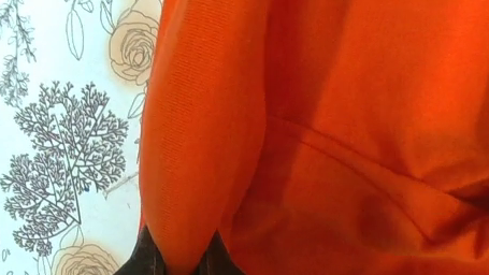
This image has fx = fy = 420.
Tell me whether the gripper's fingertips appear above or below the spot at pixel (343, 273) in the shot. above
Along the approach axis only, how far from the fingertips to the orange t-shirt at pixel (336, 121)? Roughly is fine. 3 centimeters
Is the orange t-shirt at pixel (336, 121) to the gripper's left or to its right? right
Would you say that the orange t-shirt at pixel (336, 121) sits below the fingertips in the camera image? no
